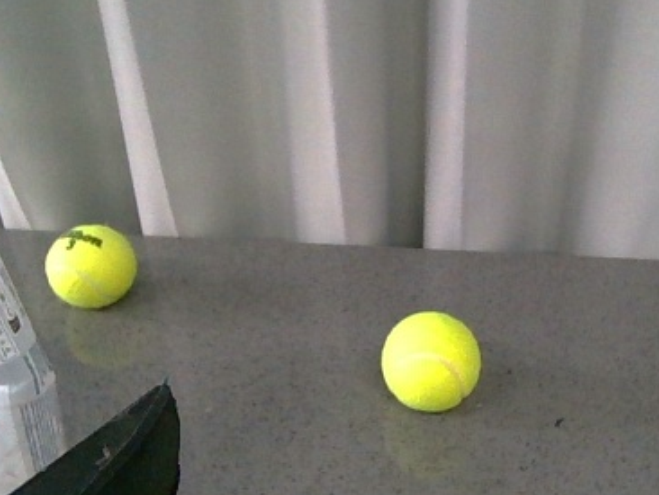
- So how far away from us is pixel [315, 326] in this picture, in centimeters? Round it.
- 60 centimeters from the camera.
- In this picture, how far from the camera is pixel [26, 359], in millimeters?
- Depth: 291 millimeters.
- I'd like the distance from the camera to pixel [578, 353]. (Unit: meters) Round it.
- Its depth is about 0.55 meters.
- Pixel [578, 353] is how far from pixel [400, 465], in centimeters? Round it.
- My estimate is 19 centimeters.
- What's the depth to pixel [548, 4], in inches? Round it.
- Roughly 23 inches.
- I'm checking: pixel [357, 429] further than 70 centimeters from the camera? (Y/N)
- N.
